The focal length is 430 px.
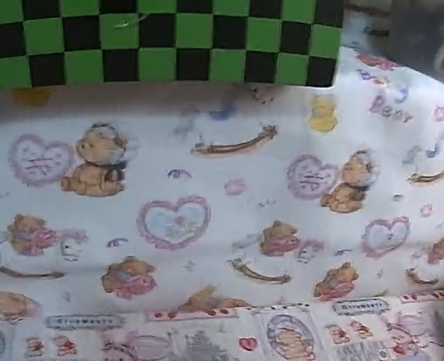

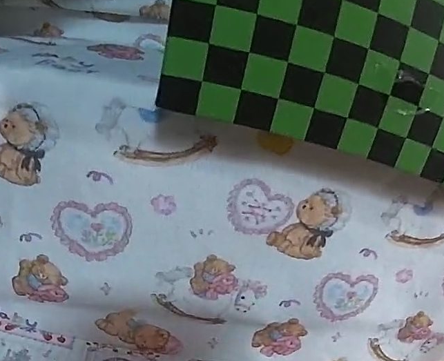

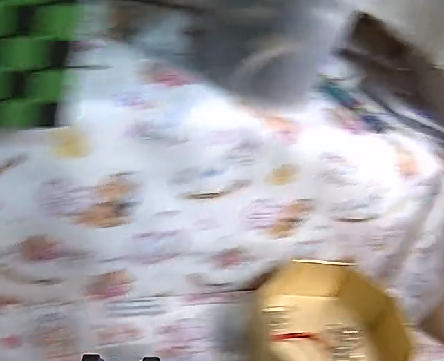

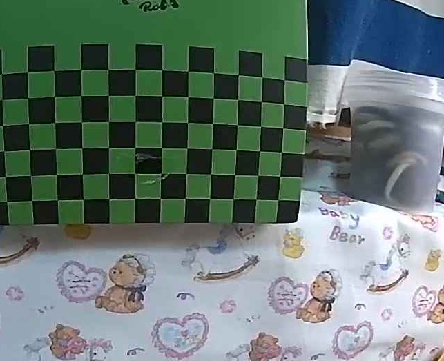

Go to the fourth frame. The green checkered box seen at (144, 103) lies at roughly 21 centimeters from the camera.
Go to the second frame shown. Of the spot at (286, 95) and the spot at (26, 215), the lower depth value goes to the spot at (286, 95).
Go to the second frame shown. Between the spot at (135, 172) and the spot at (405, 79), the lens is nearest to the spot at (405, 79).
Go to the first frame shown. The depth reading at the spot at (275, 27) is 15 centimeters.
